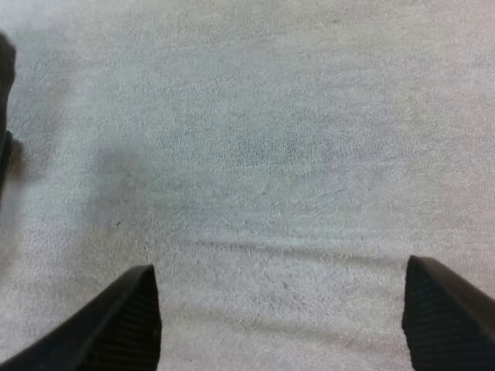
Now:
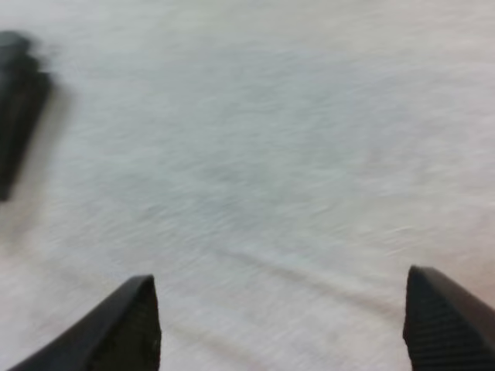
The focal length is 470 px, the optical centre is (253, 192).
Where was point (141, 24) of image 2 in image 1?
[95, 81]
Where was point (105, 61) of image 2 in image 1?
[67, 114]
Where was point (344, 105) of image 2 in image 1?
[267, 114]
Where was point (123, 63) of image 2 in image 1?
[83, 113]
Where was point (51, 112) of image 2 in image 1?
[22, 162]
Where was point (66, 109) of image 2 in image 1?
[36, 157]
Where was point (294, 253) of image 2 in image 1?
[244, 230]
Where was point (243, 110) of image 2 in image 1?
[189, 131]
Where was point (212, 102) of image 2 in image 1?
[162, 130]
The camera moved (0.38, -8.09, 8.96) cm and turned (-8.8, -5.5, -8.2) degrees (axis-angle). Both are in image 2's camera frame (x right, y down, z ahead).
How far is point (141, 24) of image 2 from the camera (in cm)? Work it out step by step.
Match in image 1: (95, 81)
Lens distortion: small
With the camera's turn undone = (95, 81) rotated by (8.8, 5.5, 8.2) degrees = (160, -14)
Parallax in y = -14 - 24 = -38 px
Pixels from centre = -14 - 192 = -206 px
Depth = (focal length · move down - pixels from centre · move ahead) / parallax = (470 · (-8.09) - (-206) · 8.96) / (-38) = (-3802.3 - (-1845.76)) / (-38) = -1956.54 / (-38) = 51.5 cm
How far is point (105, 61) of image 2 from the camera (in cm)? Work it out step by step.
Match in image 1: (67, 114)
Lens distortion: small
With the camera's turn undone = (67, 114) rotated by (8.8, 5.5, 8.2) degrees = (129, 18)
Parallax in y = 18 - 61 = -43 px
Pixels from centre = 18 - 192 = -174 px
Depth = (focal length · move down - pixels from centre · move ahead) / parallax = (470 · (-8.09) - (-174) · 8.96) / (-43) = (-3802.3 - (-1559.04)) / (-43) = -2243.26 / (-43) = 52.2 cm
